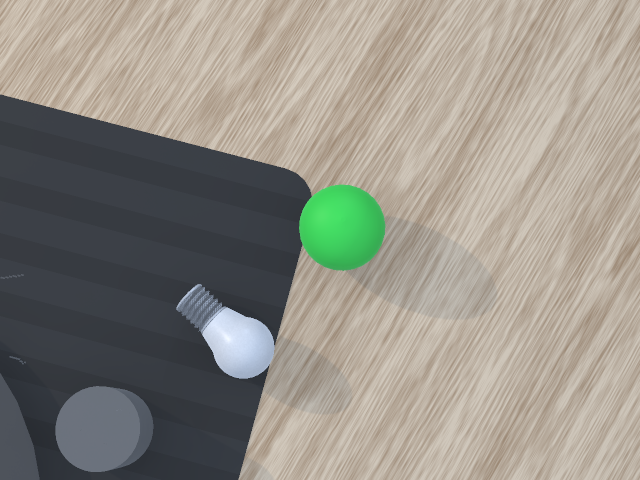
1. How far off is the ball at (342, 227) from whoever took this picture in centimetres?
46.7 cm
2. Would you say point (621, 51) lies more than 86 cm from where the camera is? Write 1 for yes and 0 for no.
0
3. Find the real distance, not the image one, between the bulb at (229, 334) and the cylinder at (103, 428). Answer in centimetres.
6.8 cm
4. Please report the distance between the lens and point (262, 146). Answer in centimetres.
51.4 cm
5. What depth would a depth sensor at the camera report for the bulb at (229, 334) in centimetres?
47.3 cm
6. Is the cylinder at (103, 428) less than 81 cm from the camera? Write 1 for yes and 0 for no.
1
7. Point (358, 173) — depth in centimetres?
51.2 cm
